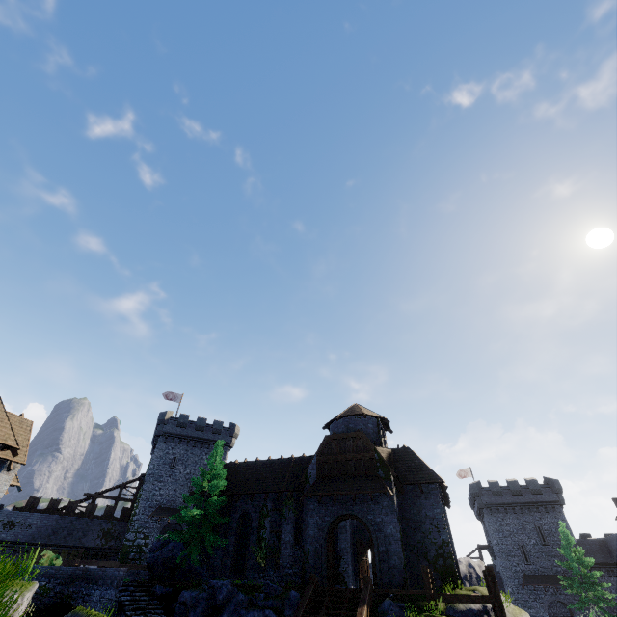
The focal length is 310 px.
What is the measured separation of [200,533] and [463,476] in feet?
159

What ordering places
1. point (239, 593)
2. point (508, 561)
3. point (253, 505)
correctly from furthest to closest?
point (508, 561), point (253, 505), point (239, 593)

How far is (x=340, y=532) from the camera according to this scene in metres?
27.0

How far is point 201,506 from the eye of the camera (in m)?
25.2

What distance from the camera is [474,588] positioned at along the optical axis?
59.1ft

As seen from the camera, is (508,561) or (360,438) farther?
(508,561)

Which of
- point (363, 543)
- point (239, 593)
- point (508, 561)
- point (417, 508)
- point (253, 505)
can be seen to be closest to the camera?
point (239, 593)

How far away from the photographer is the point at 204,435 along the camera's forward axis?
45.2 metres

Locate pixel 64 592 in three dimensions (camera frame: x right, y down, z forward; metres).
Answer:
(-13.79, 16.02, 17.41)

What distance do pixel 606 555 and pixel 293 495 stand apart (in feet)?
151

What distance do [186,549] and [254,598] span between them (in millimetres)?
8156

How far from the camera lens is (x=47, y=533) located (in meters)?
34.1

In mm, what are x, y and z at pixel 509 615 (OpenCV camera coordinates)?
(10832, 16547, 16625)

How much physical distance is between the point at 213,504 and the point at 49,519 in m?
25.6

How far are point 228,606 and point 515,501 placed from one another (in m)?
46.0

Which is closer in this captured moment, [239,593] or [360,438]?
[239,593]

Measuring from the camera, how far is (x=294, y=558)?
73.5 feet

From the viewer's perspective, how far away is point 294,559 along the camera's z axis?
22.4 m

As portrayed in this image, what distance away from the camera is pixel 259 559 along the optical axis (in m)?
23.0

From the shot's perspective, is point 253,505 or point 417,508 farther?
point 253,505

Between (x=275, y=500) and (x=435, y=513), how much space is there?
40.7ft

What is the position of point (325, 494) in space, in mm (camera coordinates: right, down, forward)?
(1155, 12708, 21125)

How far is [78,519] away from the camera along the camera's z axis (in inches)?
1415
